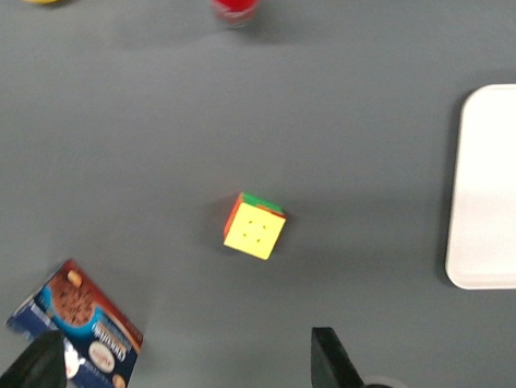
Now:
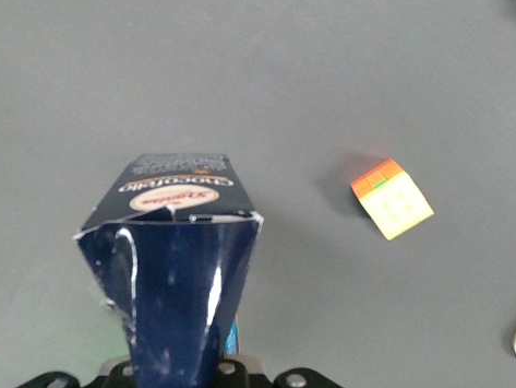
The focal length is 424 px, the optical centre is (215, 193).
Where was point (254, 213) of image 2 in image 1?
moved
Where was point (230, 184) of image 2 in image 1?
moved
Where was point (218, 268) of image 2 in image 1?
moved
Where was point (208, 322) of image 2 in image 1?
moved
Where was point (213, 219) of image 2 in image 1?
moved
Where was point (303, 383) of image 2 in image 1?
on the gripper
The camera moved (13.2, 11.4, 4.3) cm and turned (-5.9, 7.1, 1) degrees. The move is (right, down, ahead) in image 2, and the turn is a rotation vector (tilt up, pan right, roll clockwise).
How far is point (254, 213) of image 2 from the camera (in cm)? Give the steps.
In image 1: it moved, so can't triangulate
Depth by eye ≈ 10.8 cm
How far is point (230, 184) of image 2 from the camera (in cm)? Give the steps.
In image 1: it moved, so can't triangulate
Depth by eye ≈ 13.1 cm
